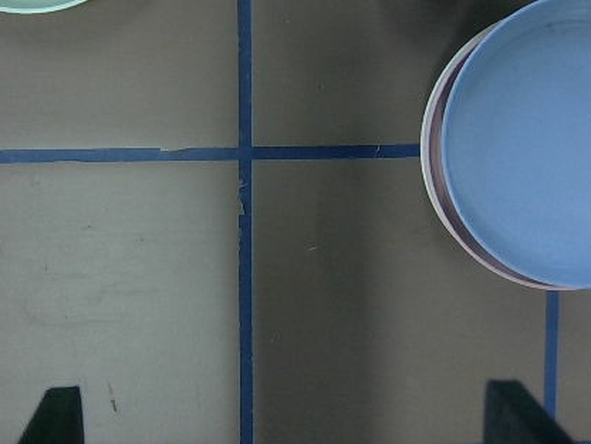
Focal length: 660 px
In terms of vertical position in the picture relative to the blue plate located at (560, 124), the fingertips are further down.
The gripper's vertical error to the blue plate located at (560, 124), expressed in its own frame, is 4.7 centimetres up.
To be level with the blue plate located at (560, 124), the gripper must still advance 34.9 centimetres.
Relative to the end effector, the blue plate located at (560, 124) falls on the right.
